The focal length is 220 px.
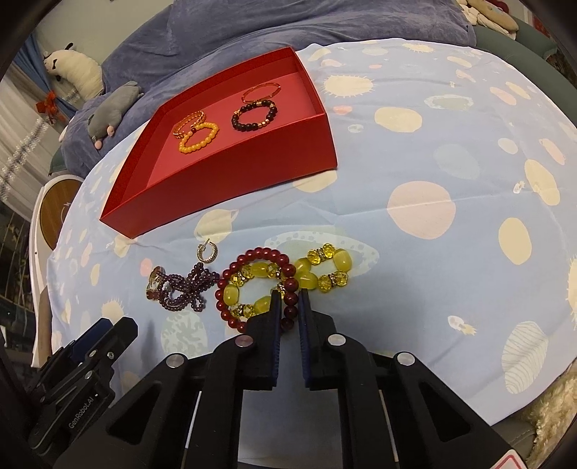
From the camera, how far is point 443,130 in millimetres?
148

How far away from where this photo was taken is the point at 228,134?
0.772 ft

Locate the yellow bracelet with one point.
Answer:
(321,271)

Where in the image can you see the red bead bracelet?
(260, 289)

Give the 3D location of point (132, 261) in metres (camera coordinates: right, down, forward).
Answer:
(-0.168, 0.020, 0.196)

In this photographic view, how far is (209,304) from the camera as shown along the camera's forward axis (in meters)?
0.148

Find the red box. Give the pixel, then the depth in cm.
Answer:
(231, 180), 16.1 cm

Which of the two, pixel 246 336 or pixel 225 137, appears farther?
pixel 225 137

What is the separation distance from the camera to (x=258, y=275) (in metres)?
0.143

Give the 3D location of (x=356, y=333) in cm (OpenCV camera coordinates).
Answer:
(3.7, 5.0, 11.2)

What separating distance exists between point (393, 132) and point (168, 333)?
0.253 meters

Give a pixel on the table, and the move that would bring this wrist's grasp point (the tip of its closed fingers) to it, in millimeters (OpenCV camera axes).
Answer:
(433, 180), offset (102, -81, 4)

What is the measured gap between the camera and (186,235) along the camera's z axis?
18.3cm

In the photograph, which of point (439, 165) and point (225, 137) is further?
point (225, 137)

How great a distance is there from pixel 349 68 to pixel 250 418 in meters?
0.394

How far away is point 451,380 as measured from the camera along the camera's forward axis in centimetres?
8.0

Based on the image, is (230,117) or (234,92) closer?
(230,117)

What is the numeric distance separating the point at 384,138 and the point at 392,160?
1.10 inches

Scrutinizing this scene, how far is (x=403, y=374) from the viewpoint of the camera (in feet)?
0.190

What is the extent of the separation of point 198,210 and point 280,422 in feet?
0.583

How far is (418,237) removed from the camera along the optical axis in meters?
0.122
